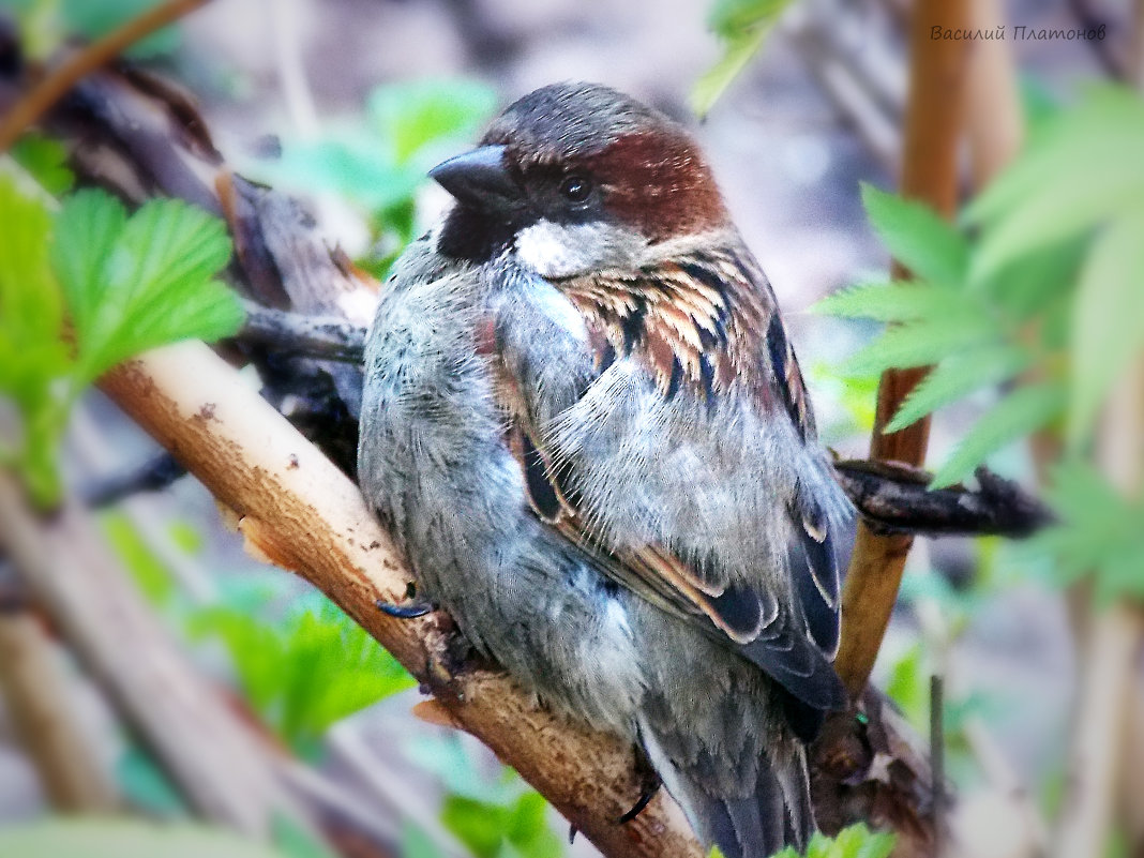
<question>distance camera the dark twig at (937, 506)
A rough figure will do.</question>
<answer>25 centimetres</answer>
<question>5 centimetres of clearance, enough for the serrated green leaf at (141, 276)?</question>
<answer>Yes</answer>
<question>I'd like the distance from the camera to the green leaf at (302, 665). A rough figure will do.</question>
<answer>25 centimetres</answer>
